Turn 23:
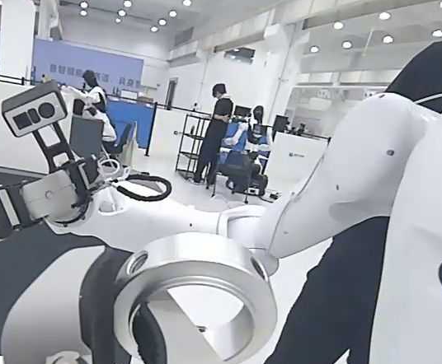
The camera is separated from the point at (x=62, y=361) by 3.3 inches.
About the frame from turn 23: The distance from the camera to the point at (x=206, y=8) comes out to 334.0 inches.
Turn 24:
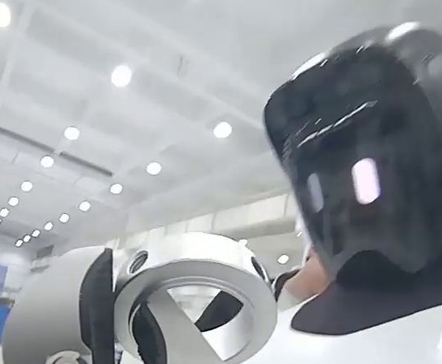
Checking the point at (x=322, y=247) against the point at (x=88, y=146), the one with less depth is the point at (x=322, y=247).
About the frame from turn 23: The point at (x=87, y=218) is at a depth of 20.8 inches.
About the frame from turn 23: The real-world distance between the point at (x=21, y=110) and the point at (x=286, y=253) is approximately 17.1 inches.
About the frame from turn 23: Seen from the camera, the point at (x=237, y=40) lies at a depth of 319.9 inches.
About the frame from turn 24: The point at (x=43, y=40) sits 267.6 inches from the camera.
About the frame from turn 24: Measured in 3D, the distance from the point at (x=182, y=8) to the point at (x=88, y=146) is 147.1 inches.
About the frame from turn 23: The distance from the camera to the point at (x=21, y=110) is 16.6 inches.
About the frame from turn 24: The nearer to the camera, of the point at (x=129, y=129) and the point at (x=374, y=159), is the point at (x=374, y=159).
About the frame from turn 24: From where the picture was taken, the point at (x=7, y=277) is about 286.3 inches away.
